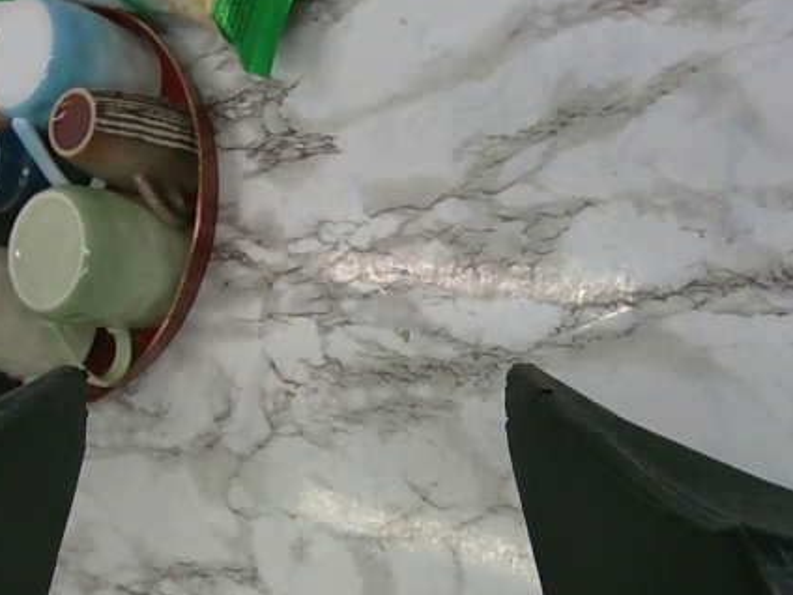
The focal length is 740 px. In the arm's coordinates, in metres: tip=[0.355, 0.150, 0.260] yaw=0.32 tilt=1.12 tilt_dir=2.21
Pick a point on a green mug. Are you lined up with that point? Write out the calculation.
Green mug: pixel (90, 259)
Spot straight below the gripper: (585, 390)
Gap right in the image: about -0.247 m
Gap up in the image: about 0.079 m
Image right, in the arm's axes = (cos(yaw), sin(yaw)) = (cos(0.32), sin(0.32)) = (0.949, 0.315)
Image up, in the arm's axes = (-sin(yaw), cos(yaw)) = (-0.315, 0.949)
Move = gap right * image right + gap up * image up = -0.247 * (0.949, 0.315) + 0.079 * (-0.315, 0.949) = (-0.259, -0.003) m
Target = tip + move = (0.355, 0.150) + (-0.259, -0.003) = (0.096, 0.147) m
Length of the move = sqrt((-0.259)^2 + (-0.003)^2) = 0.259 m
Lined up (within 0.02 m)? 0.259 >= 0.02, so no
